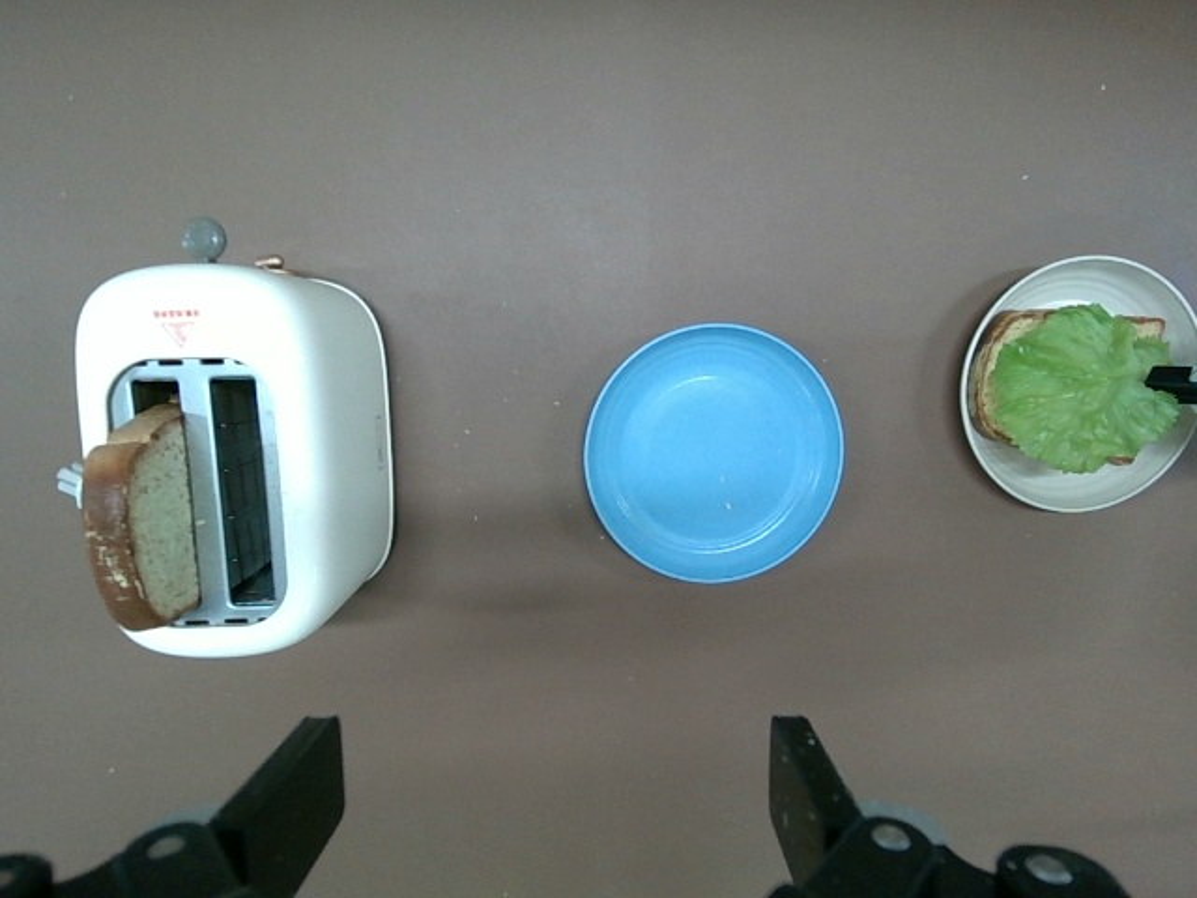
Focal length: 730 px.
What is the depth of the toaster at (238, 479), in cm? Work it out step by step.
Actual size ≈ 21.8 cm
Opposite edges: (224, 264), (251, 654)
Apparent size = √((251 - 224)² + (654 - 264)²) = 391 px
Distance = focal length × actual size / apparent size = 730 × 21.8 / 391 = 40.7 cm
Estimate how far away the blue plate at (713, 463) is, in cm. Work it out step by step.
Actual size ≈ 19.9 cm
Opposite edges: (713, 324), (713, 582)
Apparent size = 582 - 324 = 258 px
Distance = focal length × actual size / apparent size = 730 × 19.9 / 258 = 56.3 cm
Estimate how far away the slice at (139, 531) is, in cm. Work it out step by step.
Actual size ≈ 10.3 cm
Opposite edges: (128, 424), (150, 627)
Apparent size = √((150 - 128)² + (627 - 424)²) = 204 px
Distance = focal length × actual size / apparent size = 730 × 10.3 / 204 = 36.9 cm
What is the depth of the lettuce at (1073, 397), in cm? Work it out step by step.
Actual size ≈ 12.9 cm
Opposite edges: (1013, 439), (1158, 340)
Apparent size = √((1158 - 1013)² + (439 - 340)²) = 176 px
Distance = focal length × actual size / apparent size = 730 × 12.9 / 176 = 53.5 cm
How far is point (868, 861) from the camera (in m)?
0.098
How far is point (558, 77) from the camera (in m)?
0.528
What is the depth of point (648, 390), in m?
0.554
